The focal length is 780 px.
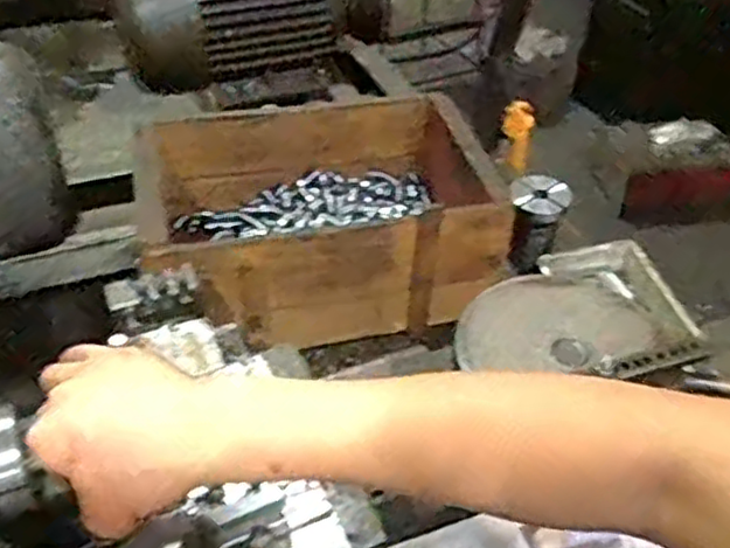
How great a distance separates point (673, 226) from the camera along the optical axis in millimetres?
2473

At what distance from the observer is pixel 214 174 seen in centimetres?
94.2

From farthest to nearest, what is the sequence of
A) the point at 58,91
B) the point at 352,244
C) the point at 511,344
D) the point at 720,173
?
the point at 720,173, the point at 58,91, the point at 352,244, the point at 511,344

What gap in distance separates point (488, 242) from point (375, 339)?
0.161 meters

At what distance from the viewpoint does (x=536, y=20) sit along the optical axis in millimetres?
2644

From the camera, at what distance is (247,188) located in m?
0.958

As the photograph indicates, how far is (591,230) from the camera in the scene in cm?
249.9

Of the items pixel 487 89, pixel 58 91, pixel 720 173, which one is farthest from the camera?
pixel 487 89

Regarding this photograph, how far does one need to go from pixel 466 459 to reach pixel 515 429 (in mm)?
26

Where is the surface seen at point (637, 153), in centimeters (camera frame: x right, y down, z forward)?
(83.3, -36.9, 234.8)

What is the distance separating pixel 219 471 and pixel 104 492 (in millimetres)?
57

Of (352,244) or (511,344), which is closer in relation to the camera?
(511,344)

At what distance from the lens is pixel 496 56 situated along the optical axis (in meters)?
2.719

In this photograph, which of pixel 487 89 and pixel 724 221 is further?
pixel 487 89

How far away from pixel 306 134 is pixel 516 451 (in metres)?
0.652

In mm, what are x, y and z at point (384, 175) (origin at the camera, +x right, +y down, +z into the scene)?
(25, -122, 976)

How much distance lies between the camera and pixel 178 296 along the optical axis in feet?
2.112

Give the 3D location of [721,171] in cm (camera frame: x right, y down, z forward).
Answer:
(107.4, -31.1, 229.2)

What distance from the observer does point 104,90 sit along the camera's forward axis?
127.5 cm

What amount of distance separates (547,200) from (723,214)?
5.859ft

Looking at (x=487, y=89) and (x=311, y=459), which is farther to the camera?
(x=487, y=89)

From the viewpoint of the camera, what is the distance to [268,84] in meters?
1.091

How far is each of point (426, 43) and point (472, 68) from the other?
0.197m
